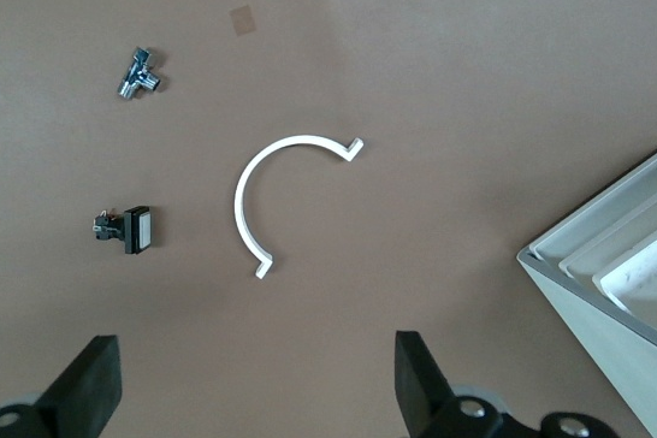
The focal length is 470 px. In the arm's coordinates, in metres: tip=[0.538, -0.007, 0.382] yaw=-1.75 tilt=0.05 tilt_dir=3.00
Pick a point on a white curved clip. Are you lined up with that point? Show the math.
White curved clip: pixel (348, 154)
Going straight down, the gripper lands at: (279, 175)
Gap right in the picture: about 0.078 m
Gap up in the picture: about 0.024 m
Picture right, in the arm's axes = (cos(yaw), sin(yaw)) = (cos(-1.75), sin(-1.75)) = (-0.178, -0.984)
Picture up, in the arm's axes = (-sin(yaw), cos(yaw)) = (0.984, -0.178)
Move = gap right * picture right + gap up * picture up = 0.078 * (-0.178, -0.984) + 0.024 * (0.984, -0.178) = (0.010, -0.081) m
New position = tip + move = (0.538, -0.007) + (0.010, -0.081) = (0.548, -0.088) m
Distance to move = sqrt(0.010^2 + (-0.081)^2) = 0.082 m
Lined up (within 0.02 m)? 0.082 >= 0.02, so no
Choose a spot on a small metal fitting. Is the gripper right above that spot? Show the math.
Small metal fitting: pixel (138, 77)
Going straight down, the gripper lands at: (279, 175)
Gap right in the picture: about -0.154 m
Gap up in the picture: about 0.115 m
Picture right, in the arm's axes = (cos(yaw), sin(yaw)) = (cos(-1.75), sin(-1.75)) = (-0.178, -0.984)
Picture up, in the arm's axes = (-sin(yaw), cos(yaw)) = (0.984, -0.178)
Move = gap right * picture right + gap up * picture up = -0.154 * (-0.178, -0.984) + 0.115 * (0.984, -0.178) = (0.141, 0.131) m
New position = tip + move = (0.538, -0.007) + (0.141, 0.131) = (0.679, 0.124) m
Distance to move = sqrt(0.141^2 + 0.131^2) = 0.192 m
Lined up (within 0.02 m)? 0.192 >= 0.02, so no
